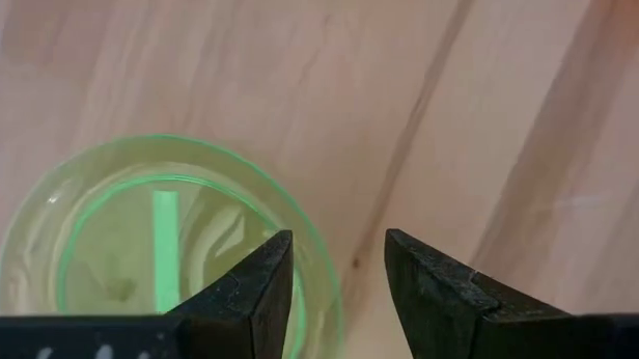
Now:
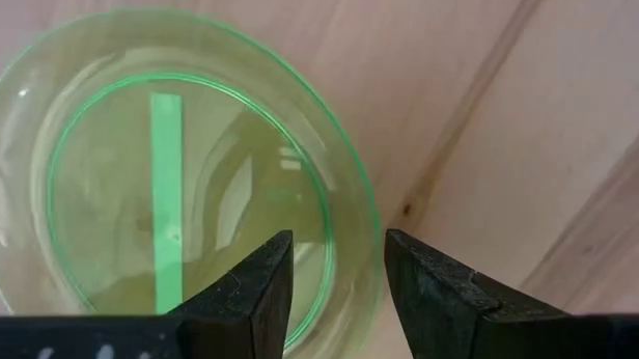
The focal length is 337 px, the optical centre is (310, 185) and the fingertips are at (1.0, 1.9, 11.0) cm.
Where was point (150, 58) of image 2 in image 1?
[152, 166]
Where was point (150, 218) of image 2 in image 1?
[153, 287]
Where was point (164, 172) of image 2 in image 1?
[164, 250]
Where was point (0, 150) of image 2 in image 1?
[27, 247]
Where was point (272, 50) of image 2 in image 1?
[246, 156]
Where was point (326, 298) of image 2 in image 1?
[302, 339]
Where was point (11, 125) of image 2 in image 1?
[40, 225]
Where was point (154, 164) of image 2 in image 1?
[155, 245]
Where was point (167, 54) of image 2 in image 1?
[166, 163]
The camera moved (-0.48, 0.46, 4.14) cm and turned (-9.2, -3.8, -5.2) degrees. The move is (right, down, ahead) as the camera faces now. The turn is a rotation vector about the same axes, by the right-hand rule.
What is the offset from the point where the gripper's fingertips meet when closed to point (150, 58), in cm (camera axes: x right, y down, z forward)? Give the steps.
Same point in image 1: (152, 166)
Lens distortion: small
Corrected for the turn = (152, 166) rotated by (9.2, 3.8, 5.2) degrees = (180, 99)
Disparity in y = 99 - 58 = 41 px
Pixels from centre = 99 - 185 = -86 px
Depth = (focal length * move down - pixels from centre * move ahead) / disparity = (337 * 0.46 - (-86) * 4.14) / 41 = (155.02 - (-356.04)) / 41 = 511.06 / 41 = 12.5 cm
Right of the camera = (x - centre x) * depth / focal length = (150 - 310) * 12.5 / 337 = -5.9 cm
Down from the camera = (y - centre y) * depth / focal length = (58 - 185) * 12.5 / 337 = -4.7 cm
From the fingertips = (right, down, depth) - fingertips = (-5.9, -4.7, 12.5) - (1.0, 1.9, 11.0) = (-6.9, -6.6, 1.5) cm
Between the fingers? no
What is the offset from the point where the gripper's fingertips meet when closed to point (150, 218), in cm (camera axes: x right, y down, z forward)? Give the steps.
Same point in image 1: (153, 287)
Lens distortion: small
Corrected for the turn = (153, 287) rotated by (9.2, 3.8, 5.2) degrees = (178, 216)
Disparity in x = 178 - 150 = 28 px
Pixels from centre = 178 - 310 = -132 px
Depth = (focal length * move right - pixels from centre * move ahead) / disparity = (337 * (-0.48) - (-132) * 4.14) / 28 = (-161.76 - (-546.48)) / 28 = 384.72 / 28 = 13.7 cm
Right of the camera = (x - centre x) * depth / focal length = (150 - 310) * 13.7 / 337 = -6.5 cm
Down from the camera = (y - centre y) * depth / focal length = (218 - 185) * 13.7 / 337 = 1.3 cm
From the fingertips = (right, down, depth) - fingertips = (-6.5, 1.3, 13.7) - (1.0, 1.9, 11.0) = (-7.5, -0.6, 2.7) cm
Between the fingers? no
